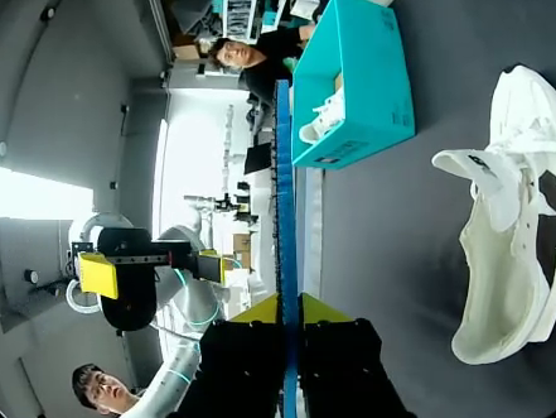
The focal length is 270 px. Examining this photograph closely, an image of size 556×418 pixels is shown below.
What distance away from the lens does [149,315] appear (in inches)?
9.84

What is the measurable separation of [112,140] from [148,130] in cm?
75.2

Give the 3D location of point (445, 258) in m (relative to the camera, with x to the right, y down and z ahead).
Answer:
(0.243, 0.075, 0.327)

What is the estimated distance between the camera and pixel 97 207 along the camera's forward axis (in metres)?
3.70

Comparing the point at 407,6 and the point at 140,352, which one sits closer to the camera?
the point at 407,6

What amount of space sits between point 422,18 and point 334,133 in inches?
11.07

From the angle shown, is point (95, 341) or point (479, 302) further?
point (95, 341)

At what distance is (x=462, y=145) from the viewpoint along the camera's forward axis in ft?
0.97

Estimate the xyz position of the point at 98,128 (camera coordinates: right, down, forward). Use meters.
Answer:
(-2.951, -1.270, 3.471)

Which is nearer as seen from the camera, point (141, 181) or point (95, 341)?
point (95, 341)

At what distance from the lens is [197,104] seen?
4.62 meters

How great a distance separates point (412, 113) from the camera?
0.40 m

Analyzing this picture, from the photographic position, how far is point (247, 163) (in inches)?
58.56

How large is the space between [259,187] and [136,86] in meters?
4.26

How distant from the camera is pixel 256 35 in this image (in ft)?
11.54

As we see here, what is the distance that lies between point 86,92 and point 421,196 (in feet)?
14.10

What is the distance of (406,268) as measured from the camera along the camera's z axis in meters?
0.42

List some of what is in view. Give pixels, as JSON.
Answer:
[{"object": "insole", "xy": [283, 227]}]
